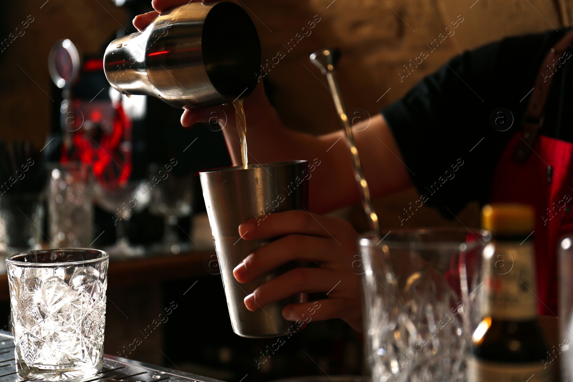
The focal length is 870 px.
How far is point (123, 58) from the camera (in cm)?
88.8
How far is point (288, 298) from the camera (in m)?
0.790
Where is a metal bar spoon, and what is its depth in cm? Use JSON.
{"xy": [331, 73], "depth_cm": 78.2}
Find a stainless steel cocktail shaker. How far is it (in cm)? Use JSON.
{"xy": [232, 250], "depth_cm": 78.8}
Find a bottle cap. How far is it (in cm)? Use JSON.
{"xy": [508, 219], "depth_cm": 59.2}
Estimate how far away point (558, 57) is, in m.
1.136
